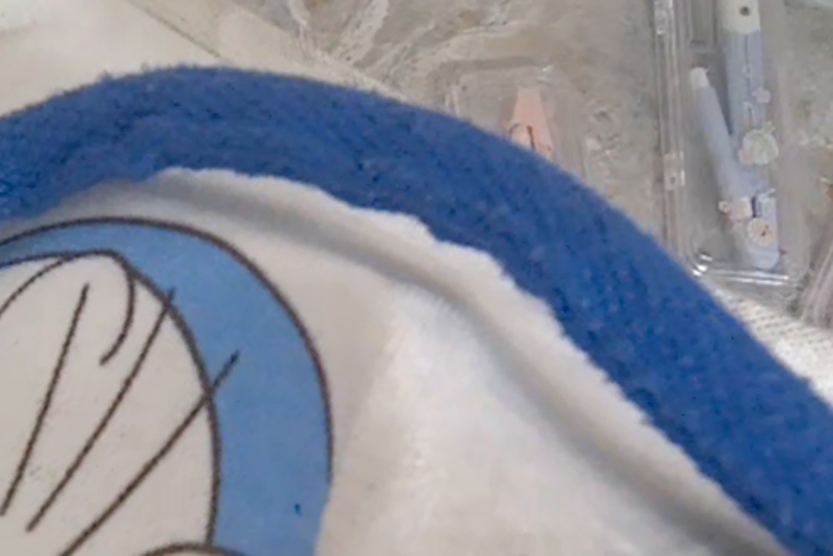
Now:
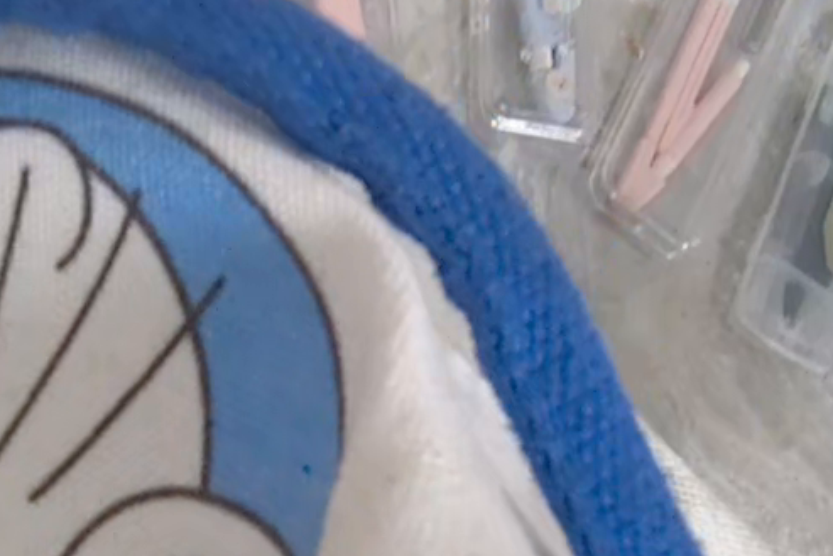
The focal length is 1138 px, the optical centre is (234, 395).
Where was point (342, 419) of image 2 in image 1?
moved
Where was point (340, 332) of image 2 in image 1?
moved
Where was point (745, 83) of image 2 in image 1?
out of view
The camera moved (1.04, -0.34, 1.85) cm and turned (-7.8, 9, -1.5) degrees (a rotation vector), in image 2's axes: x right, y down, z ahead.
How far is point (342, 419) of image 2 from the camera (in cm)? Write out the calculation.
Same point in image 1: it moved, so can't triangulate
Estimated depth ≈ 12.2 cm
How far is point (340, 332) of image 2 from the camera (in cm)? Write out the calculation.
Same point in image 1: it moved, so can't triangulate
Estimated depth ≈ 12.4 cm
